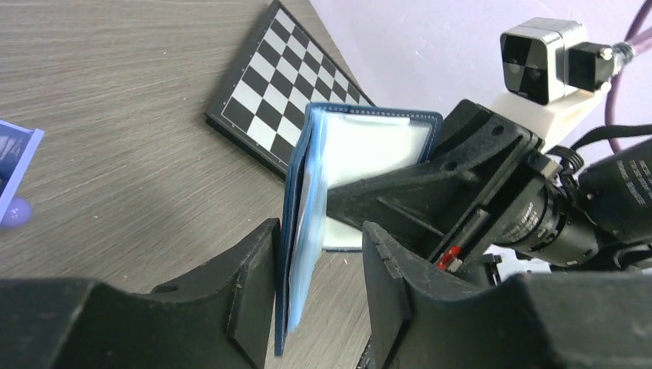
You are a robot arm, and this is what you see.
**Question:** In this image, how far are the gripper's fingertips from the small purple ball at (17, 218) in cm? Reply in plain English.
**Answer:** The straight-line distance between the gripper tips and the small purple ball at (17, 218) is 18.7 cm.

